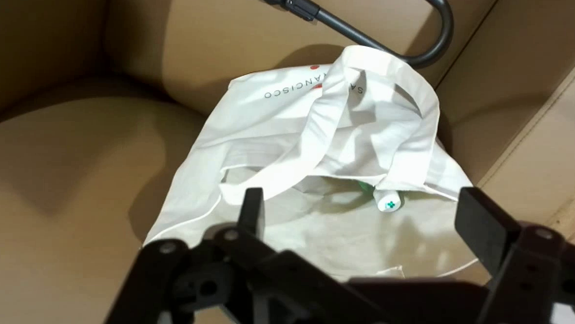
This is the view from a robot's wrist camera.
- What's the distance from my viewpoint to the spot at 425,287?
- Approximately 9.4 centimetres.
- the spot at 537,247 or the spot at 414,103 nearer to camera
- The spot at 537,247.
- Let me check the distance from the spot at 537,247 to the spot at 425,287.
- Approximately 4.3 centimetres.
